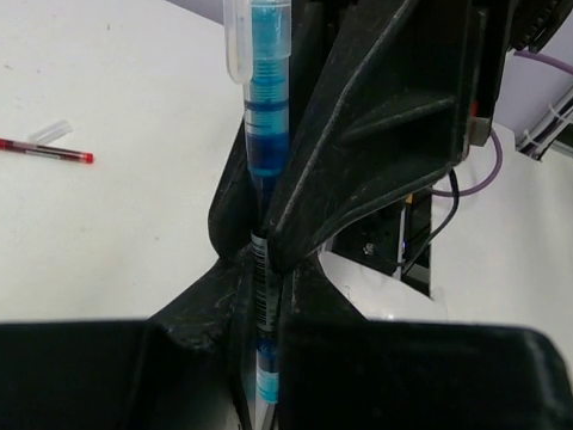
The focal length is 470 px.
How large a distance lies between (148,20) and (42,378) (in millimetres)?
691

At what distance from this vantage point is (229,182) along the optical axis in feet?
0.37

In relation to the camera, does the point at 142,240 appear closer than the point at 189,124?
Yes

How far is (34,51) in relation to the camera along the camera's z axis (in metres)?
0.53

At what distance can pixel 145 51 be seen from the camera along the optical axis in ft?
1.94

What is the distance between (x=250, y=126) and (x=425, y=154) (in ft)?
0.23

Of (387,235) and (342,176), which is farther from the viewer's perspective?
(387,235)

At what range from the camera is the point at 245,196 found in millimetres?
113

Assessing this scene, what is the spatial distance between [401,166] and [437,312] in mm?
371

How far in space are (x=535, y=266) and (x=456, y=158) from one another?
1.646 ft

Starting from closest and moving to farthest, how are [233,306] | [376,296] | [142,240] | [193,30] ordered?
1. [233,306]
2. [142,240]
3. [376,296]
4. [193,30]

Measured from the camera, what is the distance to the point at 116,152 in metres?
0.47

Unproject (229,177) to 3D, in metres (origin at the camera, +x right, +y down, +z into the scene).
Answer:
(-0.014, -0.009, 0.113)

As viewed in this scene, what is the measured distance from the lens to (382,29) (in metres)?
0.11

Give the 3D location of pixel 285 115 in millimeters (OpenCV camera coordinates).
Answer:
(0, -22, 102)

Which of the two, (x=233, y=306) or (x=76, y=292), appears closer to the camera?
(x=233, y=306)

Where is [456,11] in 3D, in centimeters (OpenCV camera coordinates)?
(4.7, -5.6, 12.5)

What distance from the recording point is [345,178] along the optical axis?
121 millimetres

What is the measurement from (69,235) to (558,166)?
72.7cm

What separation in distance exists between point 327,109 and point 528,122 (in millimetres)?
743

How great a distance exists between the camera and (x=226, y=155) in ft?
1.71

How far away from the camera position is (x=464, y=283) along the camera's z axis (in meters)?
0.52

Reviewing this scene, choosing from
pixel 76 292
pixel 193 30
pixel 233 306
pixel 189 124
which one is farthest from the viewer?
pixel 193 30
